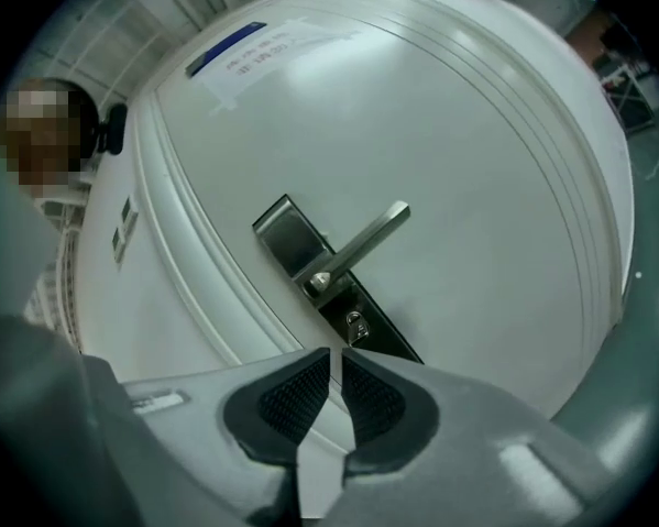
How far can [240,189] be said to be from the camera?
236 mm

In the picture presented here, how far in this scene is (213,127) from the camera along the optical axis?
0.233 meters

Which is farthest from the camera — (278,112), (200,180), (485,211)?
(200,180)

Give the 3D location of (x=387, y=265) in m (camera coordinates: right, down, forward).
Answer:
(0.079, 0.003, 0.218)

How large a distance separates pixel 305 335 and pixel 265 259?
0.421 feet

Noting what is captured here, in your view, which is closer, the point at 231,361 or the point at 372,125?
the point at 372,125

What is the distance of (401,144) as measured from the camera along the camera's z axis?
20.2 centimetres

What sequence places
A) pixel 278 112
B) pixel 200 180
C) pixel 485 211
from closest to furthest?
1. pixel 485 211
2. pixel 278 112
3. pixel 200 180

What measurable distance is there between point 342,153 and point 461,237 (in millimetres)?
210

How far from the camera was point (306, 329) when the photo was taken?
23.9 centimetres

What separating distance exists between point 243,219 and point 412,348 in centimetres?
32.3

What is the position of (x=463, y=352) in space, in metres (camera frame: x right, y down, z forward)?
(0.222, 0.149, 0.212)

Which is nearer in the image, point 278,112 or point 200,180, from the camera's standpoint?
point 278,112

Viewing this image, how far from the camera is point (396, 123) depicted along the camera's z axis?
0.199 metres

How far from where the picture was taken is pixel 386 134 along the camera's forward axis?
0.665 ft

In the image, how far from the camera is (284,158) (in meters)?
0.224

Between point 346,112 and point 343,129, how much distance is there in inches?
1.34

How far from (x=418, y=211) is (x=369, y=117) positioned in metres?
0.165

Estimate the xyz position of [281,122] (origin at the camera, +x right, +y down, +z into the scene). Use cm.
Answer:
(-8.0, -22.9, 21.9)

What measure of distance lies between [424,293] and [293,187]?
0.240 meters

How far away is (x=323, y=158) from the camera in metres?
0.217

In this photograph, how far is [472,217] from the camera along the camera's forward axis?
0.196 m

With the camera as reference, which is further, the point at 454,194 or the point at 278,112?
the point at 278,112
